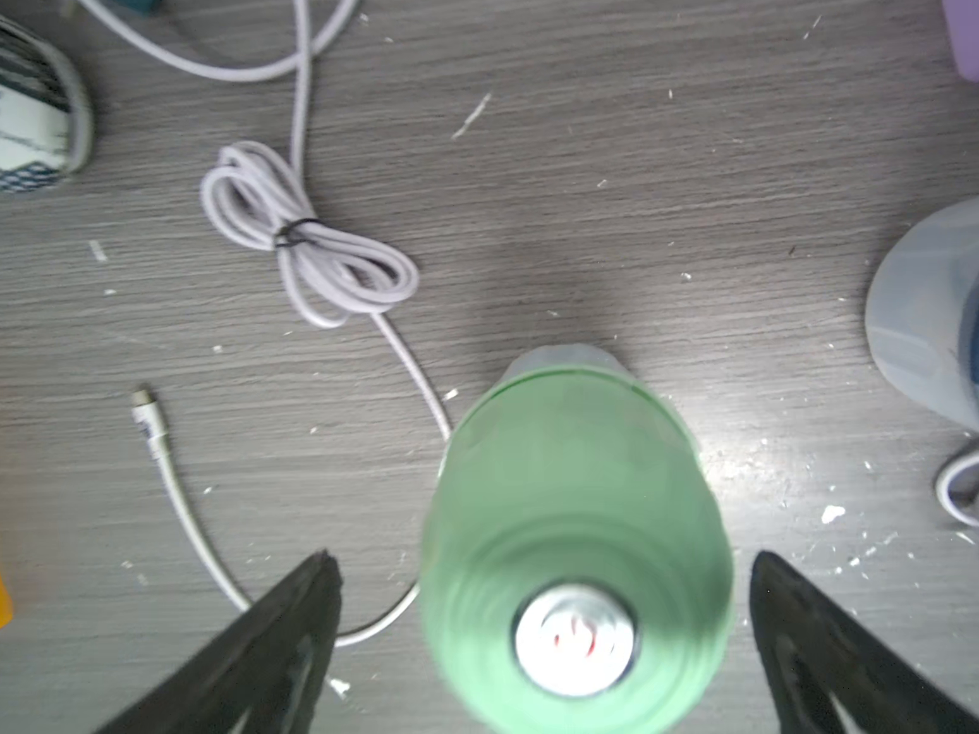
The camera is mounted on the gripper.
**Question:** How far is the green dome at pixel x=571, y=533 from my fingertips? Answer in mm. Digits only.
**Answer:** 18

